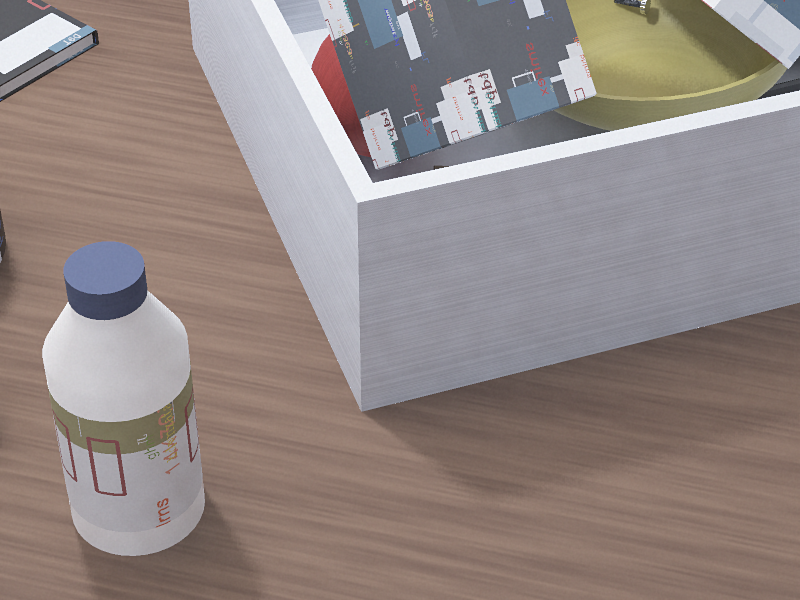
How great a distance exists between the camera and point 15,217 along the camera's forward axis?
2.966 ft

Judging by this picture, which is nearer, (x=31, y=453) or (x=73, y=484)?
(x=73, y=484)

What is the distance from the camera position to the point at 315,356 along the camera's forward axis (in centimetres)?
83.0

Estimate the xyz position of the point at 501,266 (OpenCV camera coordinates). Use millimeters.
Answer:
(43, -14, 775)

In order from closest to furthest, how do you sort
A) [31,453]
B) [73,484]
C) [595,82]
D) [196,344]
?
[73,484] < [31,453] < [196,344] < [595,82]

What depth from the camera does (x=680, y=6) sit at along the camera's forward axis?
0.992 meters

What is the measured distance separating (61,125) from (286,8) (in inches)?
5.63

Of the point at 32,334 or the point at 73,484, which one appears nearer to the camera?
the point at 73,484

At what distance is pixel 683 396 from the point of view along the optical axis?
812 mm

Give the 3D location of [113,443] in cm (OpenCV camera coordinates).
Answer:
(-11.1, 5.5, 69.8)

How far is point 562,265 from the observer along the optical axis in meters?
0.787

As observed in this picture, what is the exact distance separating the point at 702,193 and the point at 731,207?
2.0cm

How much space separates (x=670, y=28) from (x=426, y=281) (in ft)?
0.979

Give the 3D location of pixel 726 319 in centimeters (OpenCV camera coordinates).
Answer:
(15.3, 0.9, 84.8)

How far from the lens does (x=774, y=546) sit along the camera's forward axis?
2.452 ft

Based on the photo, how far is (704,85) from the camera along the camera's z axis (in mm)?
951

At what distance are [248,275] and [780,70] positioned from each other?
28.1cm

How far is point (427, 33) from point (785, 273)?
20.2cm

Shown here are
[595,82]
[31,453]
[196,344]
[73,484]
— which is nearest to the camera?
[73,484]

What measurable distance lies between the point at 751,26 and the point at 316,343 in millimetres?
256

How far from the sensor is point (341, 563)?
741 mm

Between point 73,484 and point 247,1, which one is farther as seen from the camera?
point 247,1

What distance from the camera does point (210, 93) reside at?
0.982 metres
